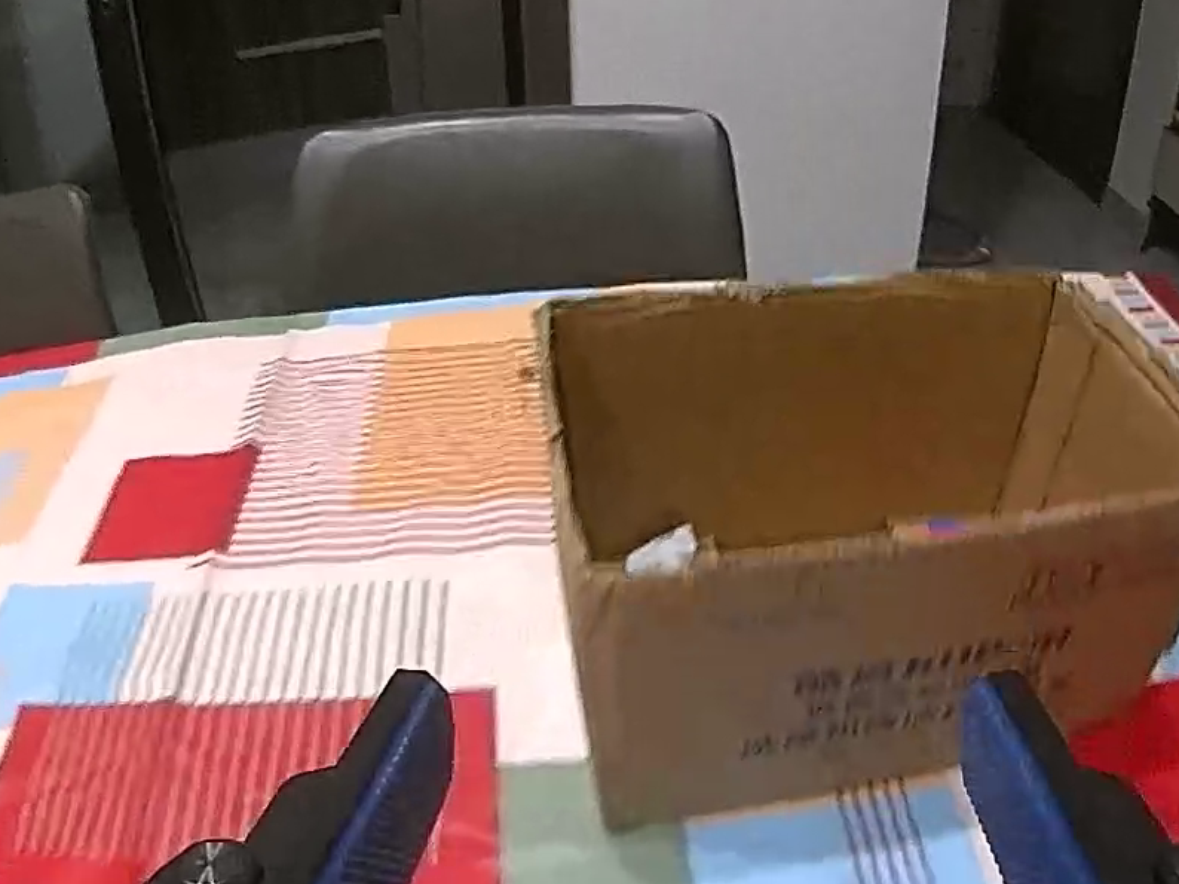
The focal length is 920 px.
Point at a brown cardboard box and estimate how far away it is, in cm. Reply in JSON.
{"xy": [927, 482], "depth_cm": 44.1}
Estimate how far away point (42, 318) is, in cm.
62.2
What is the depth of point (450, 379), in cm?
57.0
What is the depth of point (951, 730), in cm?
32.7
